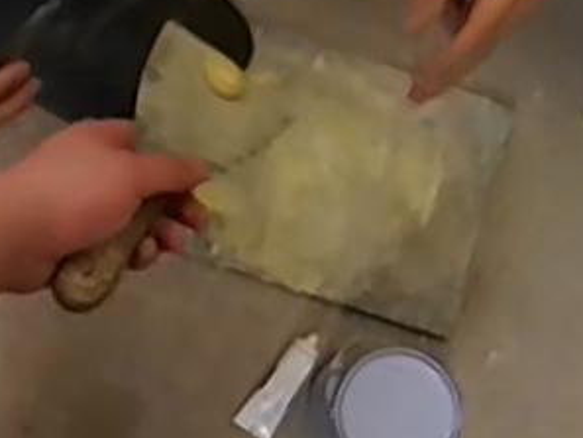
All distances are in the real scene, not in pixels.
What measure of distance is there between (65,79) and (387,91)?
56.6 centimetres

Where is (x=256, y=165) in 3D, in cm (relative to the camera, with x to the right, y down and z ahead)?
(-4.9, -7.2, 157.0)

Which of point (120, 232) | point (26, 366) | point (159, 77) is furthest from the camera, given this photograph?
point (26, 366)

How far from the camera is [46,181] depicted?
0.559 metres

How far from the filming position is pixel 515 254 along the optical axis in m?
1.646

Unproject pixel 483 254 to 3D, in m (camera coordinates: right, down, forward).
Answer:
(0.266, 0.049, 1.641)

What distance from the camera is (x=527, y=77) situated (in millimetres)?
1671

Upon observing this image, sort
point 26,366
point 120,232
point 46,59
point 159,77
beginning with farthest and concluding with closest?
point 26,366
point 46,59
point 159,77
point 120,232

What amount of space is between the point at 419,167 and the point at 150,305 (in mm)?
416

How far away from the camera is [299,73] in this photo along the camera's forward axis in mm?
1610

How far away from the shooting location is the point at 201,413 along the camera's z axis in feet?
4.996

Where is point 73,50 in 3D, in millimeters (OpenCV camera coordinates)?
(-223, -173, 1171)

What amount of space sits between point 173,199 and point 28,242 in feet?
0.361

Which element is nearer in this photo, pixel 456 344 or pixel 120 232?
pixel 120 232

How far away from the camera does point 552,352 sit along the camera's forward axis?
1.637 m

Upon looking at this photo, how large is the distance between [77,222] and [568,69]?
4.059 feet

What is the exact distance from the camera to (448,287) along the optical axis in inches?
63.51

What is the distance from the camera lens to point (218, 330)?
1532 mm

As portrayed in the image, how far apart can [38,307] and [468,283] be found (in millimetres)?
591

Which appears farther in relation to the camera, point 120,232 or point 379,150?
point 379,150

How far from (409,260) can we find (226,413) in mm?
322

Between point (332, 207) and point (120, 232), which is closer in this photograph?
point (120, 232)

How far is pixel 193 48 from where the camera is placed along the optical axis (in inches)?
28.06
